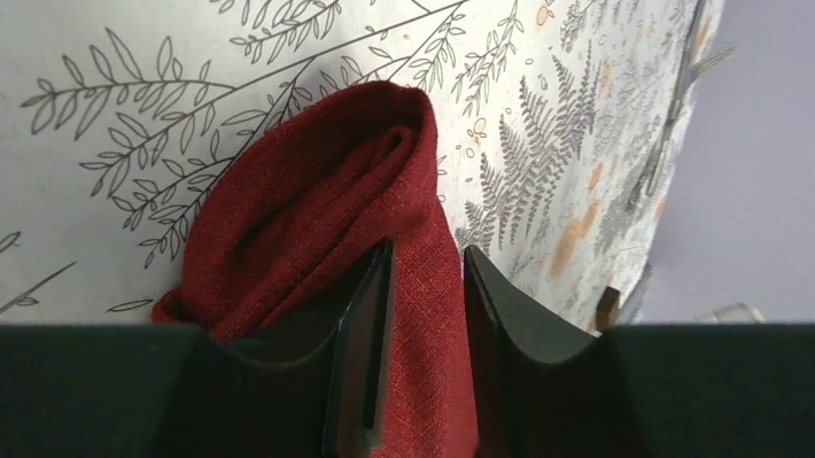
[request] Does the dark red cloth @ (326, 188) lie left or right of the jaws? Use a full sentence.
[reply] In the photo, the dark red cloth is found to the left of the gripper.
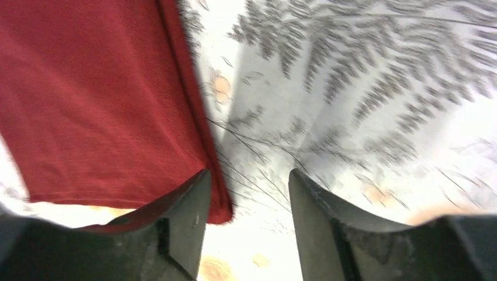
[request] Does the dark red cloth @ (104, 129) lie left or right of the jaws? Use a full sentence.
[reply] In the photo, the dark red cloth is found to the left of the gripper.
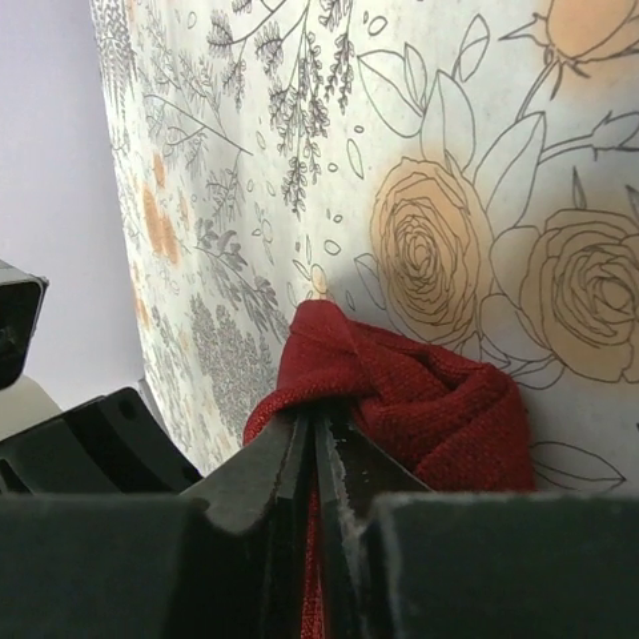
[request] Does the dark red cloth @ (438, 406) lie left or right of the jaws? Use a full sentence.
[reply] In the photo, the dark red cloth is found to the right of the gripper.
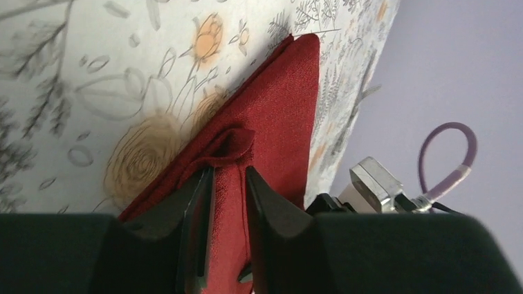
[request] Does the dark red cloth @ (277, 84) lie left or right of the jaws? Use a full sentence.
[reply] In the photo, the dark red cloth is found to the right of the gripper.
